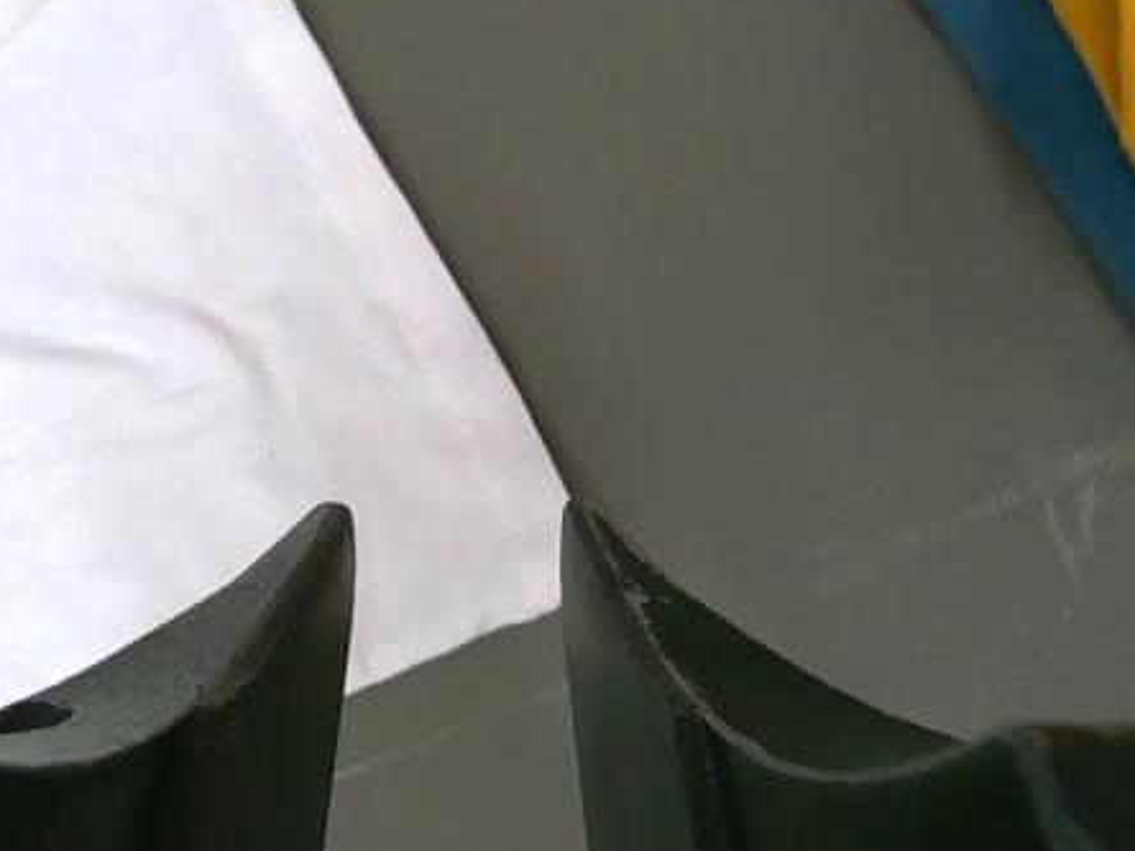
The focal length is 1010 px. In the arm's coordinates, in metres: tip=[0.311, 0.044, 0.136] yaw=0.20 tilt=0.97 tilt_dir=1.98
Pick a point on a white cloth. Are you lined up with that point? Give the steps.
White cloth: at (57, 290)
Where the gripper would land if it went straight down: (595, 494)
Error right in the picture ~ -0.168 m
Error up in the picture ~ 0.061 m
Picture right, in the arm's axes = (cos(yaw), sin(yaw)) = (cos(0.20), sin(0.20)) = (0.980, 0.199)
Picture up, in the arm's axes = (-sin(yaw), cos(yaw)) = (-0.199, 0.980)
Move = error right * picture right + error up * picture up = -0.168 * (0.980, 0.199) + 0.061 * (-0.199, 0.980) = (-0.177, 0.026) m
Goal = tip + move = (0.311, 0.044) + (-0.177, 0.026) = (0.134, 0.070) m
Distance to move = sqrt((-0.177)**2 + 0.026**2) = 0.179 m
Lined up (within 0.02 m)? 0.179 >= 0.02, so no
